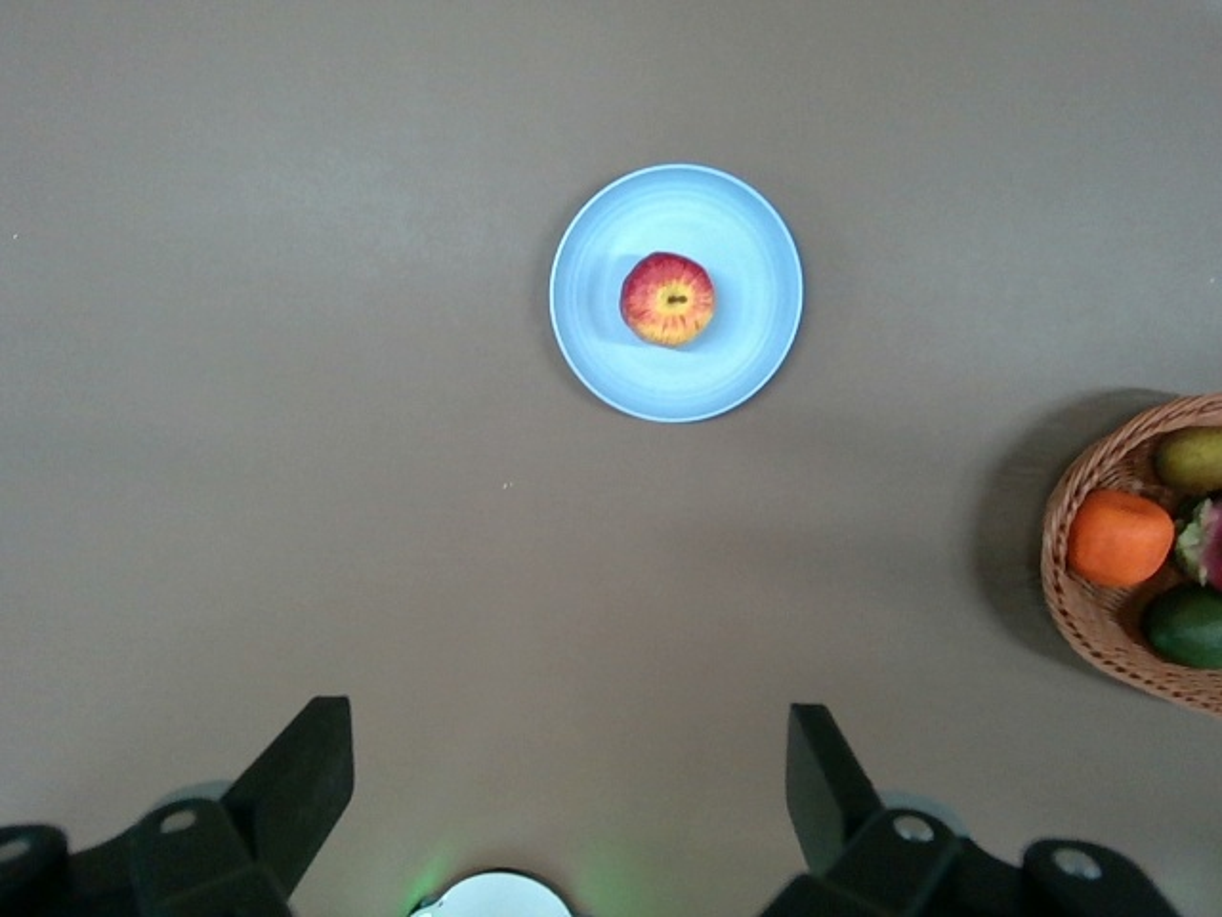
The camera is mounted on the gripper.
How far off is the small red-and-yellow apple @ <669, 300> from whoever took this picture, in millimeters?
542

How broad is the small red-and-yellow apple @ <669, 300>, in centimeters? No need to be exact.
7

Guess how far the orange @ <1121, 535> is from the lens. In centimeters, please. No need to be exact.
56

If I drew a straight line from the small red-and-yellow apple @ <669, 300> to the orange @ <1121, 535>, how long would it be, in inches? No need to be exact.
15

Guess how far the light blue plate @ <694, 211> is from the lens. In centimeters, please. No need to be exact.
59

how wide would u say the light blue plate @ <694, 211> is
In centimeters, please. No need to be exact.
20

